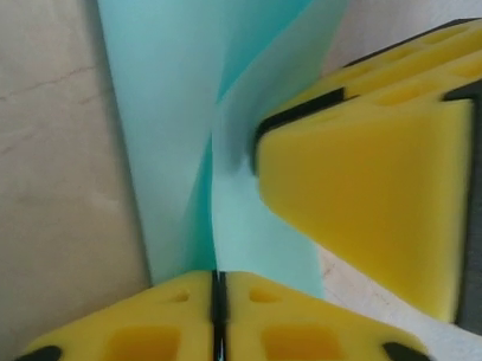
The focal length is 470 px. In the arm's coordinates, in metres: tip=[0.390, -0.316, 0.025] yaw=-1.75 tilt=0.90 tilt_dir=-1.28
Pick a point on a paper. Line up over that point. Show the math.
Paper: at (223, 11)
Spot straight below the gripper: (197, 287)
Error right in the image ≈ 0.005 m
Error up in the image ≈ 0.057 m
Image right, in the arm's axes = (cos(yaw), sin(yaw)) = (cos(-1.75), sin(-1.75)) = (-0.178, -0.984)
Image up, in the arm's axes = (-sin(yaw), cos(yaw)) = (0.984, -0.178)
Move = error right × image right + error up × image up = 0.005 × (-0.178, -0.984) + 0.057 × (0.984, -0.178) = (0.055, -0.015) m
New position = tip + move = (0.390, -0.316) + (0.055, -0.015) = (0.445, -0.331) m
Distance to move = √(0.055² + (-0.015)²) = 0.057 m
Lined up already (within 0.02 m)? 0.057 ≥ 0.02, so no
